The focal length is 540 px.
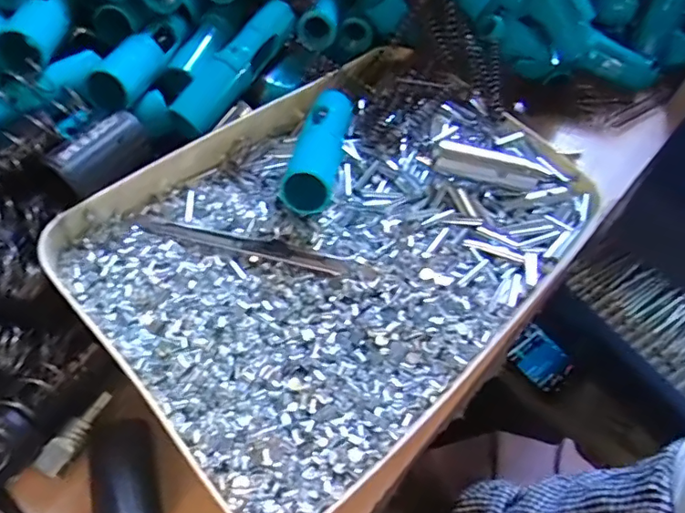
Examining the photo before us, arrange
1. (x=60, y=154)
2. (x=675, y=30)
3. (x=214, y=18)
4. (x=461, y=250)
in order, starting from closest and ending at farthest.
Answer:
(x=60, y=154) → (x=461, y=250) → (x=214, y=18) → (x=675, y=30)

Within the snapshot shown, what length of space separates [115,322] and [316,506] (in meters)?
0.148

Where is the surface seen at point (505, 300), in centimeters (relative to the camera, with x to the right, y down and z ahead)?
(9.9, 2.7, 33.0)

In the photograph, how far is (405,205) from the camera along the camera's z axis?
360 millimetres

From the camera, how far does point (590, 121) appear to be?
49.9cm

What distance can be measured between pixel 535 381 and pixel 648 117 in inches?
13.52

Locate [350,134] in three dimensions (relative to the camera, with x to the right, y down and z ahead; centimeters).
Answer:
(0.6, -9.3, 41.1)

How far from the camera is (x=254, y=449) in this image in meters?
0.260

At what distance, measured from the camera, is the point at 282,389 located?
279 mm

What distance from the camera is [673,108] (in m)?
0.492

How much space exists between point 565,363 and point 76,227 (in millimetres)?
616

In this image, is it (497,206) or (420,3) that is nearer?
(497,206)

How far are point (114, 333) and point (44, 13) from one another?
8.98 inches

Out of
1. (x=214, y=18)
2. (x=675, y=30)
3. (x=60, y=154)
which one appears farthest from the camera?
(x=675, y=30)

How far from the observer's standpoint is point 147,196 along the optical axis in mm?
342

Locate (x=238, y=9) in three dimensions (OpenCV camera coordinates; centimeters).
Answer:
(-8.2, -19.2, 42.0)

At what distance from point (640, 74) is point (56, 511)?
57.1cm

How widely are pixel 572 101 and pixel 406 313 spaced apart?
0.978 feet

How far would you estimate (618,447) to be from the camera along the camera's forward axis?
25.34 inches

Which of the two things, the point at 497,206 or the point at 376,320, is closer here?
the point at 376,320

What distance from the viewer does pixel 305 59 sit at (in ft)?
1.306

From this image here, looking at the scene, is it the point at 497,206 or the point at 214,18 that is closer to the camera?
the point at 497,206

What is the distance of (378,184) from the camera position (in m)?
0.385
